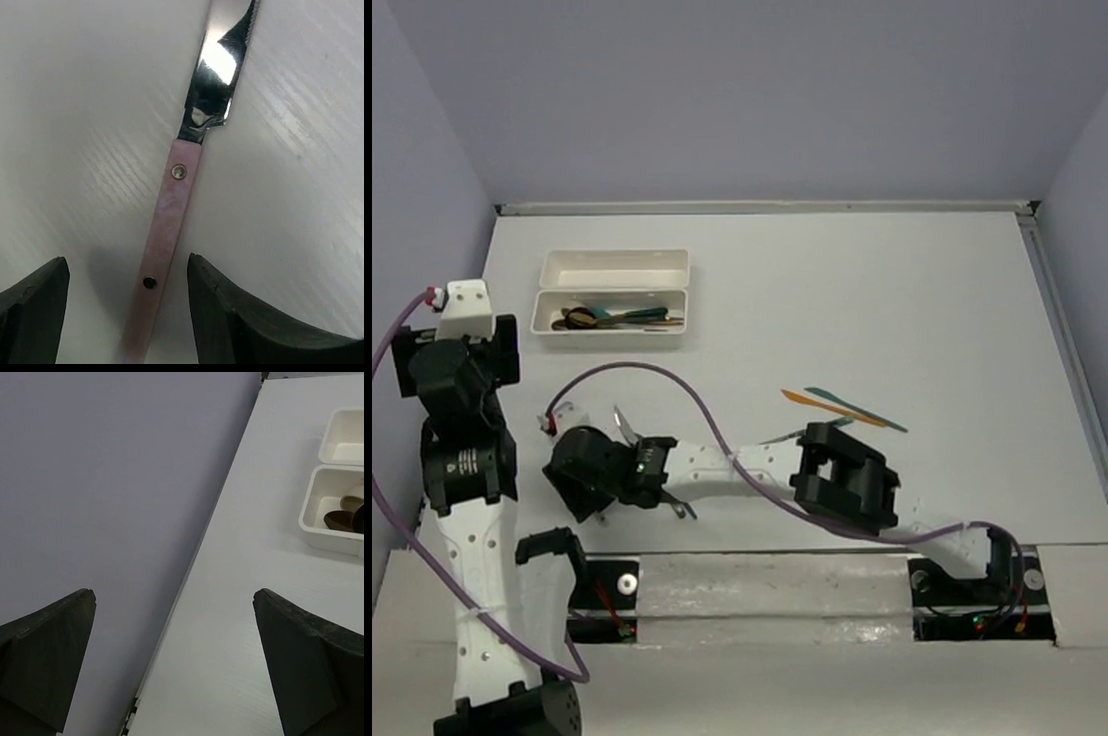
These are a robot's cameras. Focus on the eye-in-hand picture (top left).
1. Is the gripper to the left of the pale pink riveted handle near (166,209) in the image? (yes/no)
yes
